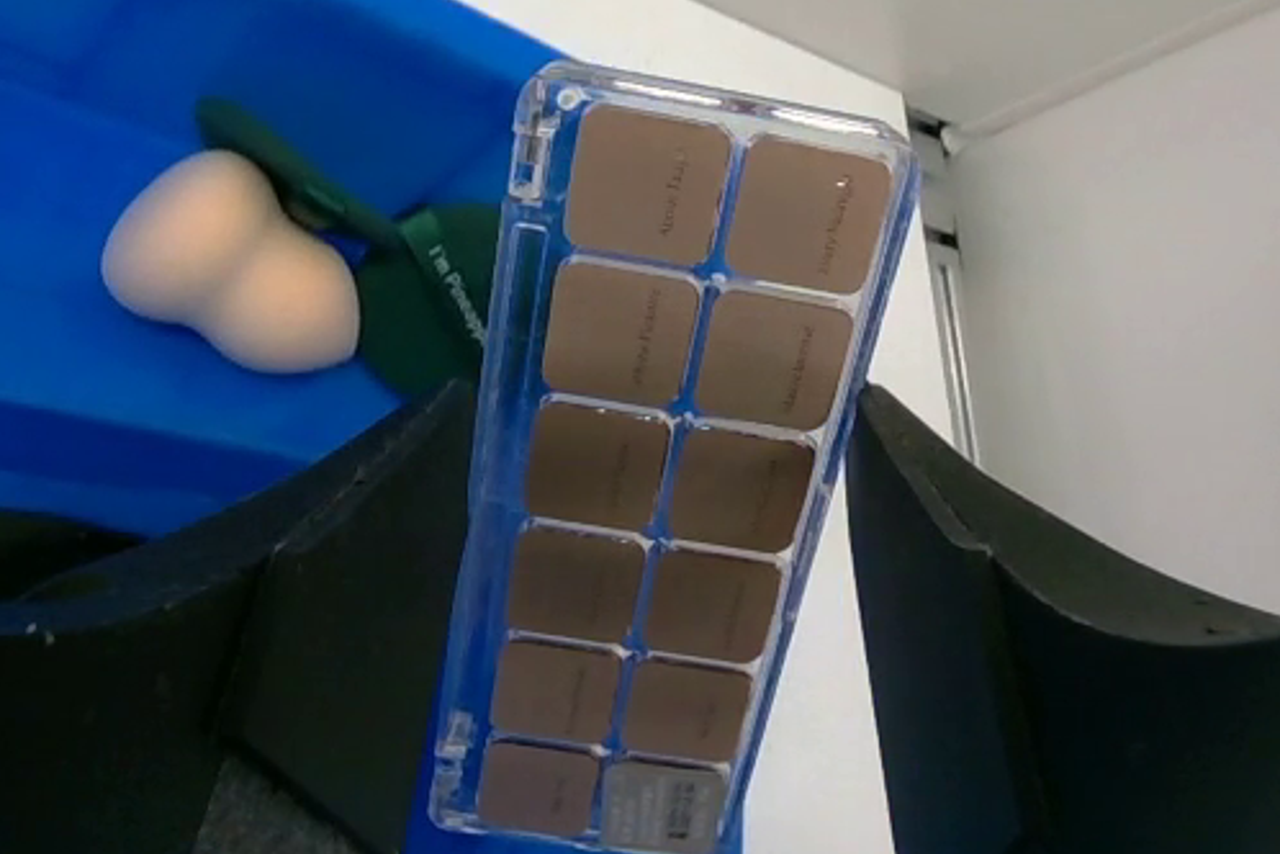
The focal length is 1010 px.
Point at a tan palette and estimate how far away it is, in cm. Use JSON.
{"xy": [687, 441], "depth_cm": 13.6}
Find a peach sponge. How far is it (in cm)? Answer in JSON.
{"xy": [237, 268], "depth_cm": 21.1}
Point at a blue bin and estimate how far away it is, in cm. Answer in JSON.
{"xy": [8, 6], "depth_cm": 19.7}
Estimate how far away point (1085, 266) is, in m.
0.472
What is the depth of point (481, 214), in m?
0.260
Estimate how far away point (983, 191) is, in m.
0.522
